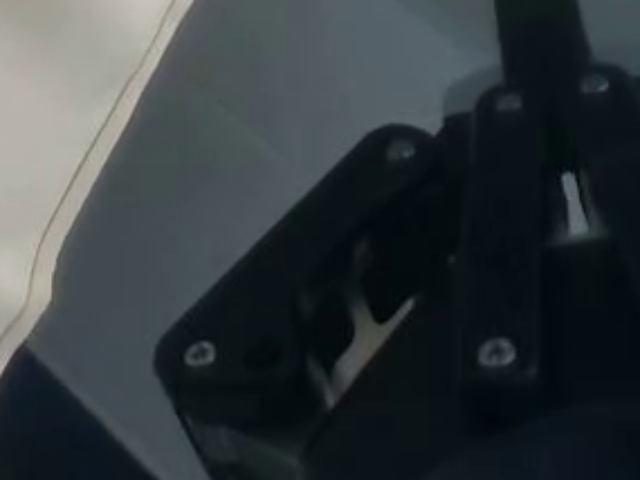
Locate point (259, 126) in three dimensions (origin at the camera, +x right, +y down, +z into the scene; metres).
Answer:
(-0.066, -0.124, 1.485)

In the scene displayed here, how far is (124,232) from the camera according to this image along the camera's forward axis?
161.5 cm

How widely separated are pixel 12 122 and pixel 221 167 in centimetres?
82.4

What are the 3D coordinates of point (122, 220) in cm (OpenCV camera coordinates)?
(-23.2, -2.3, 161.3)

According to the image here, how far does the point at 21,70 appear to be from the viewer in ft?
2.231

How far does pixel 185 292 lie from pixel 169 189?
0.121 metres

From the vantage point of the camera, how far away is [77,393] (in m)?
1.696

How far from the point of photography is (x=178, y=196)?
61.51 inches

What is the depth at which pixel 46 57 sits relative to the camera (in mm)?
685

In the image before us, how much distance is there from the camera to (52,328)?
1.704 metres

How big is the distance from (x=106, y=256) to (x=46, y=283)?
0.827m

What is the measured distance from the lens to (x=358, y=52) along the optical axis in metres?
1.397

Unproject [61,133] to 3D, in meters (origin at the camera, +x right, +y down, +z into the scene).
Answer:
(-0.138, -0.057, 0.736)

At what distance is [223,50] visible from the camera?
4.895 ft

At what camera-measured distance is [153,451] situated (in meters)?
1.636
